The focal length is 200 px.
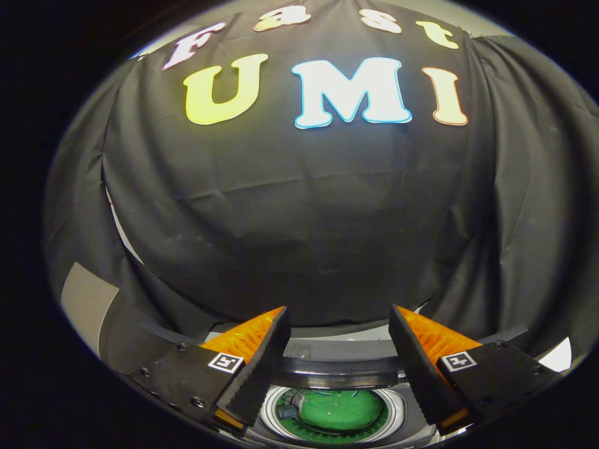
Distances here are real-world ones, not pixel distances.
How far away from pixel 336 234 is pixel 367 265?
8.07 inches

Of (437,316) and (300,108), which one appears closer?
(300,108)

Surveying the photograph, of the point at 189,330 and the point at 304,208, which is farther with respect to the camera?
the point at 189,330

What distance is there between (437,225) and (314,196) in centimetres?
49.7

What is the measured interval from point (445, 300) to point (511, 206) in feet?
1.984

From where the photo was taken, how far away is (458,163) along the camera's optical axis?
54.3 cm

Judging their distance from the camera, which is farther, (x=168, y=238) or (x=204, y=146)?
(x=168, y=238)

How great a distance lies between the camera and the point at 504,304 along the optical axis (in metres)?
0.382

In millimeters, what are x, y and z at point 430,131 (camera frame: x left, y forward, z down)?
(-401, 499, -359)

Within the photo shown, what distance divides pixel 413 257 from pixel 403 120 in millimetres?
603

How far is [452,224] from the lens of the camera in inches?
26.38

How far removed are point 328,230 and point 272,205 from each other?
8.22 inches

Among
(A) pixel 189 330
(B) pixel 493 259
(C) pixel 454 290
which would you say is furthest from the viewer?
(A) pixel 189 330

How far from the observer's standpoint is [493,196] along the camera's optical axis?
0.451 meters

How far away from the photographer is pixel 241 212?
0.693 m

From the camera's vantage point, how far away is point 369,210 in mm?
638

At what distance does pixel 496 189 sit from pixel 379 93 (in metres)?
0.527

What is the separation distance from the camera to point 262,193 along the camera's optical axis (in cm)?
65.8

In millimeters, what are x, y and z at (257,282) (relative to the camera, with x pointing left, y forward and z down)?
(188, 829, 275)

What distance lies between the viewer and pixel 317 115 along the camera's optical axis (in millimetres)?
529

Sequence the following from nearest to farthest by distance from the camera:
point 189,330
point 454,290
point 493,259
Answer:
point 493,259, point 454,290, point 189,330

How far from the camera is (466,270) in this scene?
657 millimetres

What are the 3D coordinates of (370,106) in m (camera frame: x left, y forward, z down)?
(-0.186, 0.484, -0.406)
